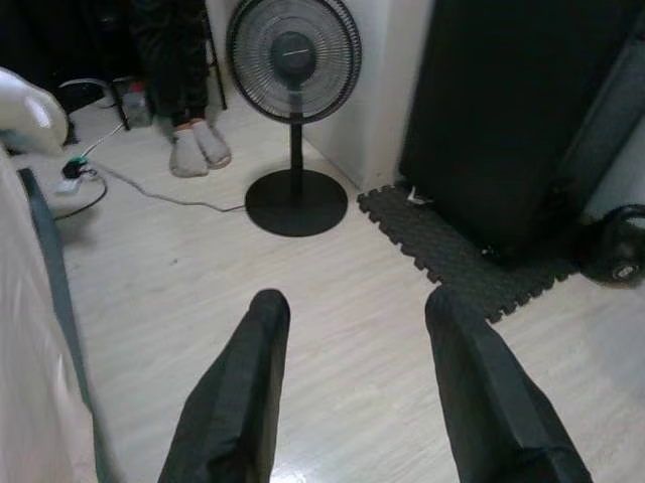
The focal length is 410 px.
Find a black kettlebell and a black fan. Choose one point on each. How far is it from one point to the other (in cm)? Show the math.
Black kettlebell: pixel (610, 247), depth: about 102.1 cm
Black fan: pixel (294, 49), depth: about 95.9 cm
Offset in the image plane: about 91.2 cm
Depth offset = 102.1 - 95.9 = 6.2 cm
Total distance = sqrt(offset in the image plane^2 + depth offset^2) = sqrt(91.2^2 + 6.2^2) = 91.4 cm
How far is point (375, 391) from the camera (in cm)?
85.9
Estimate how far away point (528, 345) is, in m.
0.95
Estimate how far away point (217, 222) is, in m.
1.20
